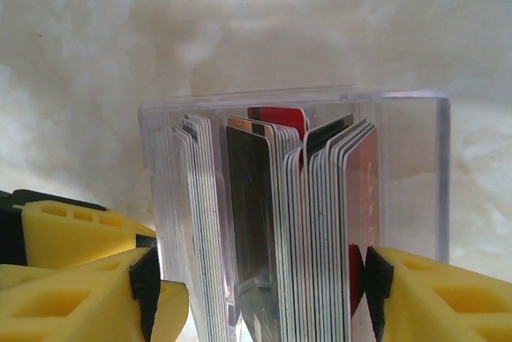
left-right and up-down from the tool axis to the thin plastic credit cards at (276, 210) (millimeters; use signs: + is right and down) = [4, -9]
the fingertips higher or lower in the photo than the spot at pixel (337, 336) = higher
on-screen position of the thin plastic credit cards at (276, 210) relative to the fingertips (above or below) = above
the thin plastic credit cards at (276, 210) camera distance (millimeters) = 101
